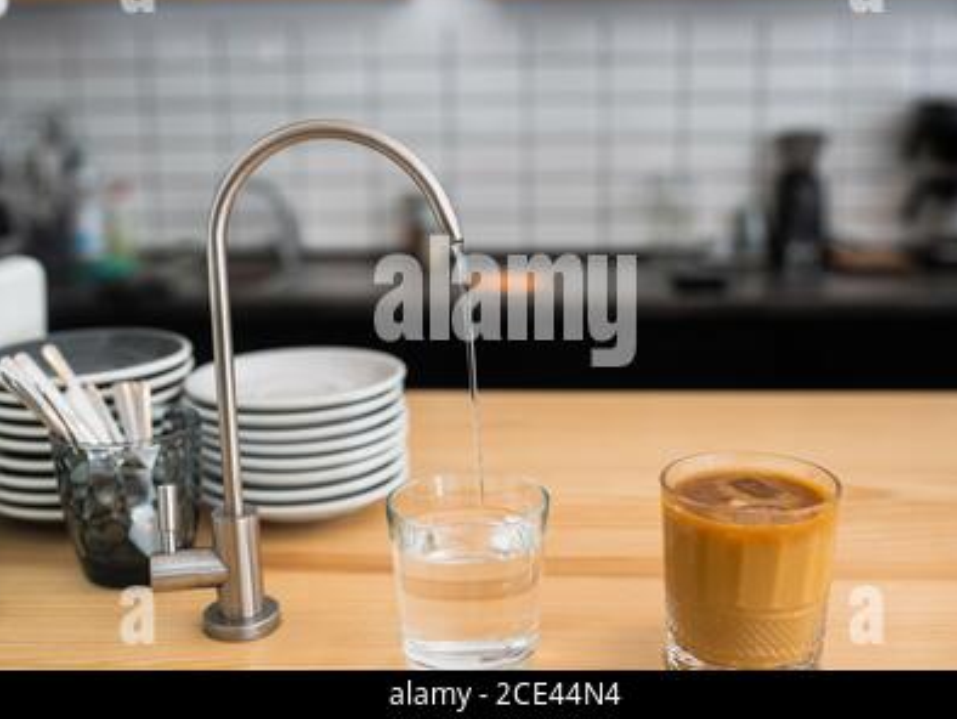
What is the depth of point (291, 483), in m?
1.176
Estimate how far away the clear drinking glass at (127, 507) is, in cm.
106.2
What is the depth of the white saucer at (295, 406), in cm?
117.5
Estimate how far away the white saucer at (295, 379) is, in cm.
135.9
